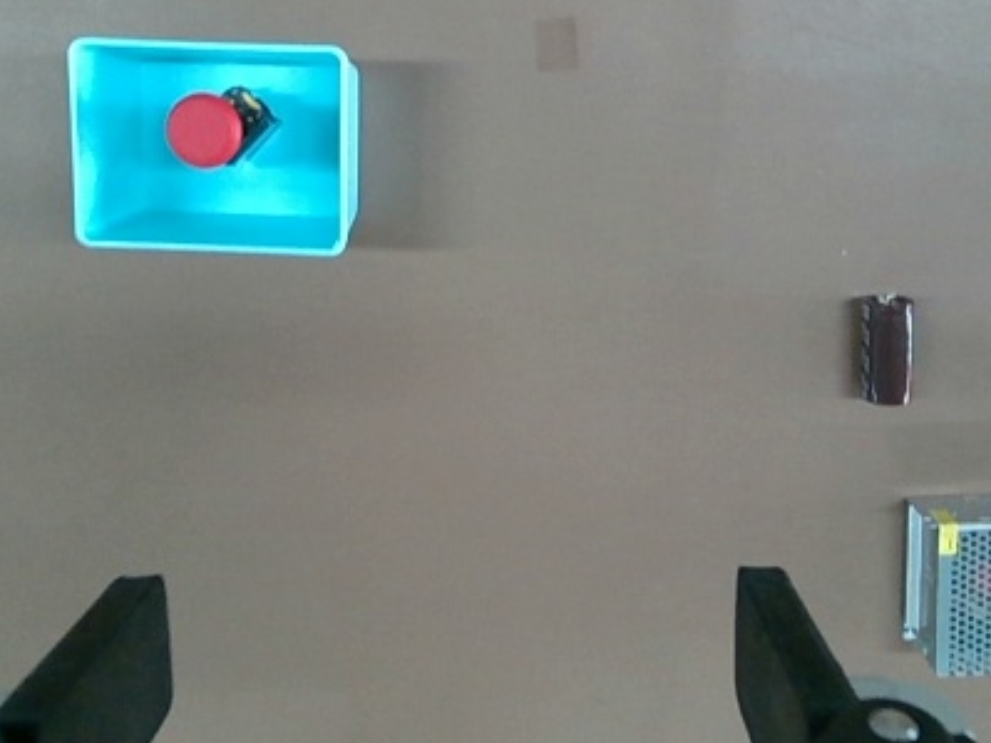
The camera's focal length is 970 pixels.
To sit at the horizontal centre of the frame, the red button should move right.
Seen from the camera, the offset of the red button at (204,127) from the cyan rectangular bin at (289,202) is 2.1 cm to the left, 3.5 cm up and 9.0 cm back.
